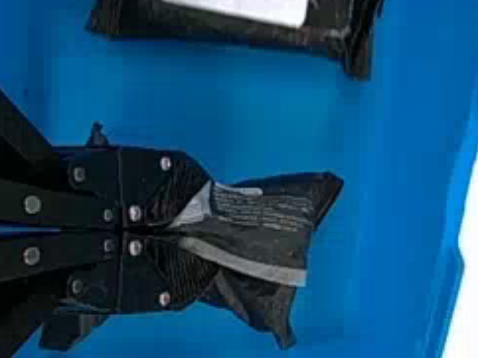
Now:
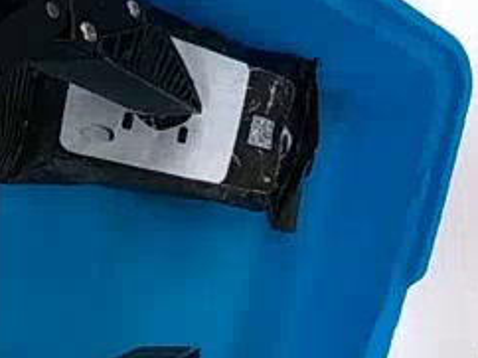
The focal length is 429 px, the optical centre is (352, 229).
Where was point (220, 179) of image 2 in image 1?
[300, 20]
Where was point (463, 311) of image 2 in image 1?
out of view
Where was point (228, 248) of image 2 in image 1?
[307, 104]
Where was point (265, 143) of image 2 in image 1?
out of view
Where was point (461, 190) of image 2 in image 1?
out of view
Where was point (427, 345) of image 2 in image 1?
out of view
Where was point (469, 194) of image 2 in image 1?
out of view
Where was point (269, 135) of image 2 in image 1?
out of view
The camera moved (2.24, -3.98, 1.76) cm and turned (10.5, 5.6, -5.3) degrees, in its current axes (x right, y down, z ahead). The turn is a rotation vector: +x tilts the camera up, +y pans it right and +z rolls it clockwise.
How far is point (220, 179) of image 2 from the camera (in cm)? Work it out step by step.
Same point in image 1: (300, 20)
Lens distortion: small
Corrected for the turn = (300, 20) rotated by (-10.5, -5.6, 5.3) degrees = (277, 103)
Parallax in y = 103 − 179 = -76 px
Pixels from centre = 103 − 229 = -126 px
Depth = (focal length × move down − pixels from centre × move ahead) / parallax = (429 × (-3.98) − (-126) × 1.76) / (-76) = (-1707.42 − (-221.76)) / (-76) = -1485.66 / (-76) = 19.5 cm
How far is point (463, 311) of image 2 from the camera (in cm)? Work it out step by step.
Same point in image 1: out of view, so can't triangulate
Estimated depth ≈ 36.1 cm
